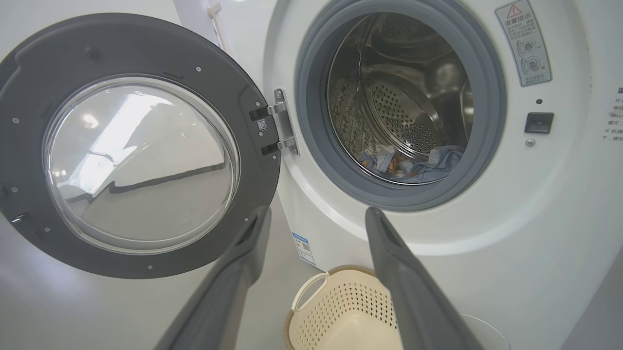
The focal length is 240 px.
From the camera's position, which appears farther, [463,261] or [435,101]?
[435,101]

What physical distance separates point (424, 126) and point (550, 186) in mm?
371

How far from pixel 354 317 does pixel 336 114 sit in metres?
0.470

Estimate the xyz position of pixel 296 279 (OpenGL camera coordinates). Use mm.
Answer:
(-40, -303, -691)

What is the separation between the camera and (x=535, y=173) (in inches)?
9.97

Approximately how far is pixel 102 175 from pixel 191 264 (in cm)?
23.4

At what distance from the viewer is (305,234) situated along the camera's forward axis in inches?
24.83

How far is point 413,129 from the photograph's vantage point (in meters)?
0.607

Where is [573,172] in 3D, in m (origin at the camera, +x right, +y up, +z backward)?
(0.257, 0.003, -0.219)

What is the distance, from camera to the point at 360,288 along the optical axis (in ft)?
1.710

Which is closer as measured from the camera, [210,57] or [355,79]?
[210,57]

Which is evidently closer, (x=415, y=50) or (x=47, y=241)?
(x=47, y=241)

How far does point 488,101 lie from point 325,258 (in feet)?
1.643

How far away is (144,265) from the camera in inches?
16.97

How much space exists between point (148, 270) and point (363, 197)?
42.8 centimetres

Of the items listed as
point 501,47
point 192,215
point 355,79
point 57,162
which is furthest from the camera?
point 355,79

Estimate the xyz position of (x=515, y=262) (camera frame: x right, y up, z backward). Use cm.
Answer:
(26.4, -11.2, -29.5)

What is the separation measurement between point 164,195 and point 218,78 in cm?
21.4

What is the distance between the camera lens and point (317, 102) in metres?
0.457

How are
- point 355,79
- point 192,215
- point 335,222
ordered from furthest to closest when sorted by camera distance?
point 355,79 → point 335,222 → point 192,215

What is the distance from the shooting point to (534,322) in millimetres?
312

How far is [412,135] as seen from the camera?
0.610 m

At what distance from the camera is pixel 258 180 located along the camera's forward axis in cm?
48.5
